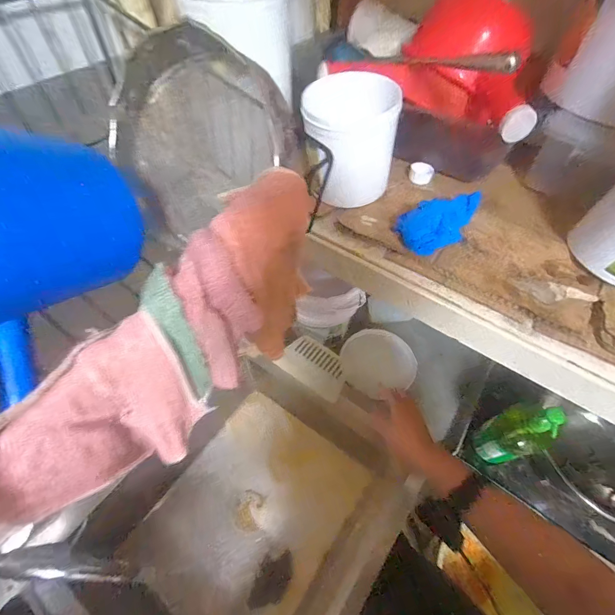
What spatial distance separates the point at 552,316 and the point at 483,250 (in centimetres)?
11.3

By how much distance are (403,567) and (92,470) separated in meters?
0.555

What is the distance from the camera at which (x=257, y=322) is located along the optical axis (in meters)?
0.265

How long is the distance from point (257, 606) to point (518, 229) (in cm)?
86.8

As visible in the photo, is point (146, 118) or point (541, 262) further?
point (541, 262)

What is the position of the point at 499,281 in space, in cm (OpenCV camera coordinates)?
(23.3, -3.0, 38.9)

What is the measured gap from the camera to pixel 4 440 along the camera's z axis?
0.147 m

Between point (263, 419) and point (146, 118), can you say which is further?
point (263, 419)

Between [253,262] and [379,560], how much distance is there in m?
0.579

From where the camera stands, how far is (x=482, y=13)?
427 mm

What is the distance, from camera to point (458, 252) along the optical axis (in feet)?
1.350

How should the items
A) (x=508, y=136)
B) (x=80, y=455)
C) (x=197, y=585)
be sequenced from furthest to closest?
(x=197, y=585), (x=508, y=136), (x=80, y=455)

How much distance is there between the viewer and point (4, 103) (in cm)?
34.4

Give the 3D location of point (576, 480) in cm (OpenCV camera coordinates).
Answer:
(57.9, 37.5, 66.2)

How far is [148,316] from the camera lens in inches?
7.38

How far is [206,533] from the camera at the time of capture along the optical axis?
2.354 ft

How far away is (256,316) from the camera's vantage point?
10.30 inches

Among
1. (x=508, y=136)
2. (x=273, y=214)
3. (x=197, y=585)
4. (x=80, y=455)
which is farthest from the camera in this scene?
(x=197, y=585)

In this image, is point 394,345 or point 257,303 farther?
point 394,345

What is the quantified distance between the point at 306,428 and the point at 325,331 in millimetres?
280

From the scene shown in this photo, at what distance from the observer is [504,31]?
42.6 centimetres

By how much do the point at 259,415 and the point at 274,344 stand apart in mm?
629

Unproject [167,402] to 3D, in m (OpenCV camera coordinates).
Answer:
(-0.091, 0.062, 0.204)
